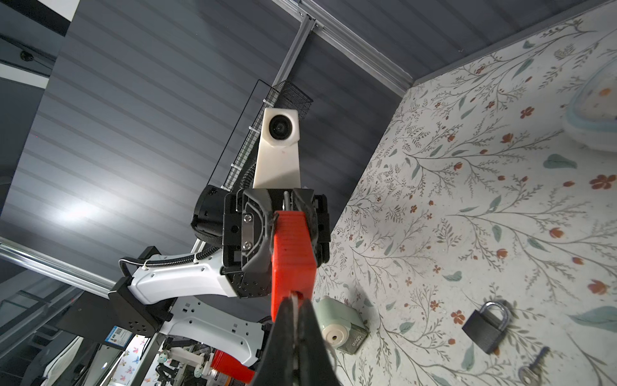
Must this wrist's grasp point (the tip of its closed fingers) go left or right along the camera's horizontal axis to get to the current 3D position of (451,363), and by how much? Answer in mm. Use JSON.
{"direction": "right", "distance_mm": 191}

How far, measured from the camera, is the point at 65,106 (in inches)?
24.30

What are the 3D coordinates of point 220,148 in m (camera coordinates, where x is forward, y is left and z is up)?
(0.697, 0.249, 0.121)

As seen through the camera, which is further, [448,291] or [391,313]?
[391,313]

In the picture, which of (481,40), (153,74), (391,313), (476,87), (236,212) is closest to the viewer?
(236,212)

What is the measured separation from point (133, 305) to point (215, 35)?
2.204 feet

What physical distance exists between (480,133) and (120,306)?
668 millimetres

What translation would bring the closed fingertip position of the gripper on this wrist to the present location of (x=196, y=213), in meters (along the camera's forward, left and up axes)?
(0.162, 0.119, 0.023)

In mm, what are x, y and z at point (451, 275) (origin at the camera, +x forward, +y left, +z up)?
(312, -223, -118)

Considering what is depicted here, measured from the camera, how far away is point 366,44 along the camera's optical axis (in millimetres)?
673

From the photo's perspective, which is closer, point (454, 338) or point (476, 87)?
point (454, 338)

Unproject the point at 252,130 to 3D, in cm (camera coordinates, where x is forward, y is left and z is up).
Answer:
(67.8, 14.3, 17.0)

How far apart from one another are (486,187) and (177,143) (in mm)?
759

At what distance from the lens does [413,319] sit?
0.334 m

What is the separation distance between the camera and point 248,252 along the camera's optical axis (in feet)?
0.578

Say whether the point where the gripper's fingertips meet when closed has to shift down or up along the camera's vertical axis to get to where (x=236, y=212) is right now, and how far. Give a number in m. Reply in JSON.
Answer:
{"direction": "up", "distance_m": 0.029}

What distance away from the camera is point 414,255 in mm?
385

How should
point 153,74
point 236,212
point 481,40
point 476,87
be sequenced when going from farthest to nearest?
point 153,74, point 481,40, point 476,87, point 236,212

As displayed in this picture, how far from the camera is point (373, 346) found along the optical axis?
37.7cm

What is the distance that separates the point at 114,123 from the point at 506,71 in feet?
3.122

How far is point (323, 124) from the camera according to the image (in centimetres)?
73.0

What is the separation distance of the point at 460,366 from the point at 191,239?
730 mm

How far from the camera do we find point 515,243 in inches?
10.27

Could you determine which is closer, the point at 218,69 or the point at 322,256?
the point at 322,256

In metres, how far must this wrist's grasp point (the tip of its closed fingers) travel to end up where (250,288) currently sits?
0.228

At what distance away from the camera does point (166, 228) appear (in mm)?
715

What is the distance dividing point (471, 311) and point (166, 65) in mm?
857
